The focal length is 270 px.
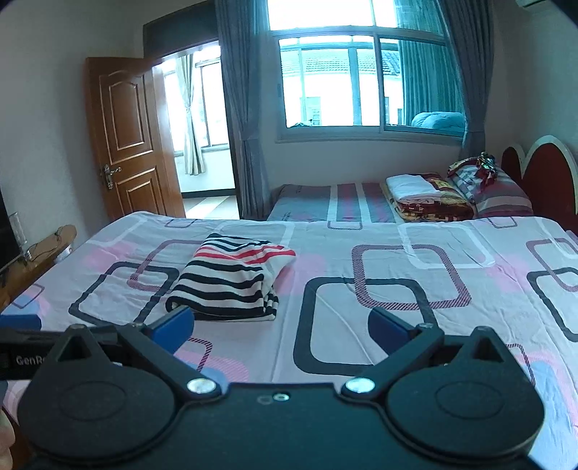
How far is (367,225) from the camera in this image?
2.621 ft

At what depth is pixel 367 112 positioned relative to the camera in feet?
6.855

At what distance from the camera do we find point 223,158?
12.062 feet

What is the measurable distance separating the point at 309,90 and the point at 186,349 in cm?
239.4

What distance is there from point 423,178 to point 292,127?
1.135 m

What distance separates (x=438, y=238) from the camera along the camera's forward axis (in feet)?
2.250

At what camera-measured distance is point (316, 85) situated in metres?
2.113

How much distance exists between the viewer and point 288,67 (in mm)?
1951

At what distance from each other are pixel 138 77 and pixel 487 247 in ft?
8.827

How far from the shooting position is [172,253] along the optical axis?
0.729 meters

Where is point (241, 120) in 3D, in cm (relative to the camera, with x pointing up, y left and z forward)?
(101.0, 32.9, 192.4)

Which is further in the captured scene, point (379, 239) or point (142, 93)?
point (142, 93)

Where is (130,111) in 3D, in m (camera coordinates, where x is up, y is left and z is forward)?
(1.174, 1.296, 1.804)

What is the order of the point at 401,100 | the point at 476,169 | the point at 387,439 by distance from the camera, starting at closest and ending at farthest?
the point at 387,439
the point at 476,169
the point at 401,100

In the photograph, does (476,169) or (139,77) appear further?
(139,77)

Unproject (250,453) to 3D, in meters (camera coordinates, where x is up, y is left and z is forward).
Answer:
(-0.038, 0.006, 0.039)

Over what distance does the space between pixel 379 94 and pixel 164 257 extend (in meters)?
2.072

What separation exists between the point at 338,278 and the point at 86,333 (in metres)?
0.542

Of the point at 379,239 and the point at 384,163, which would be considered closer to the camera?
the point at 379,239

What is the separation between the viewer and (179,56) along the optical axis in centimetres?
197.2

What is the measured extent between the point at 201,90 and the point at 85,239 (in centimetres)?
283.2

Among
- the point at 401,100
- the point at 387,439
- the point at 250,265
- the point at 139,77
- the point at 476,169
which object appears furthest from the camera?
the point at 401,100

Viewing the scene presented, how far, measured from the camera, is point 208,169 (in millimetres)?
3796
